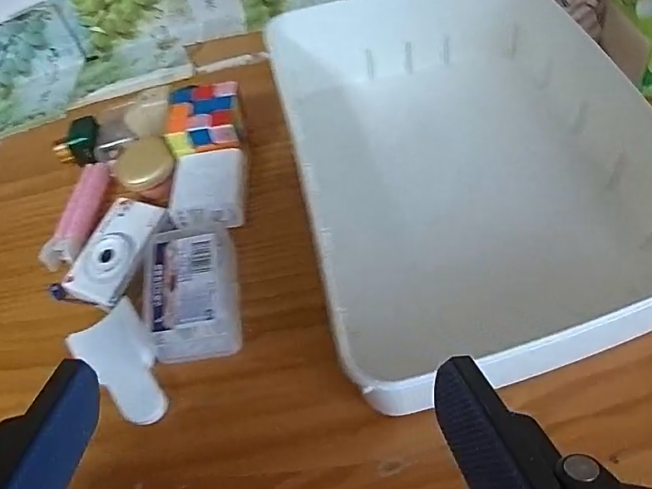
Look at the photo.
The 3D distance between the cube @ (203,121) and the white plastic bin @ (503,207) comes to 9.4 inches.
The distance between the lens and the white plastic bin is 14.0 inches.
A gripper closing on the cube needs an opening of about 2.4 inches.
